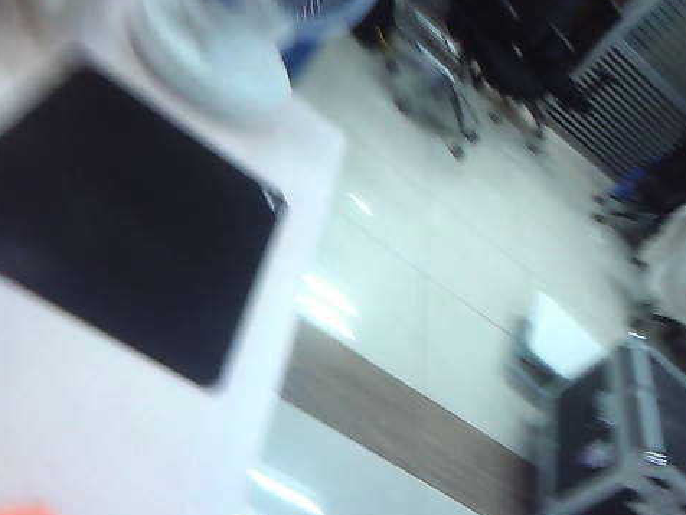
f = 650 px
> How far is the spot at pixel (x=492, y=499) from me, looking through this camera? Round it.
Around 1.83 metres.
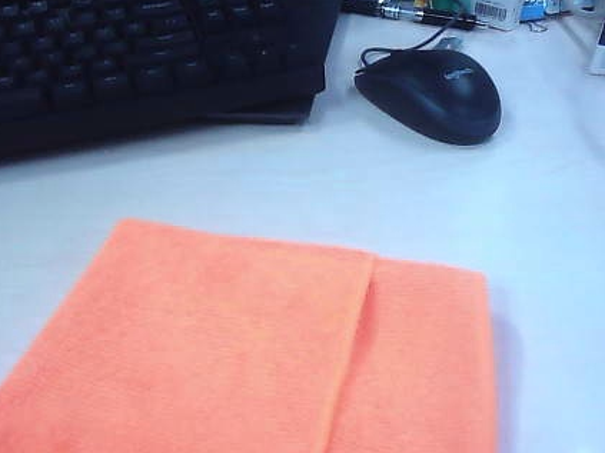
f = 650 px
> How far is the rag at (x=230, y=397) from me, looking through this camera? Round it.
Around 0.23 metres.
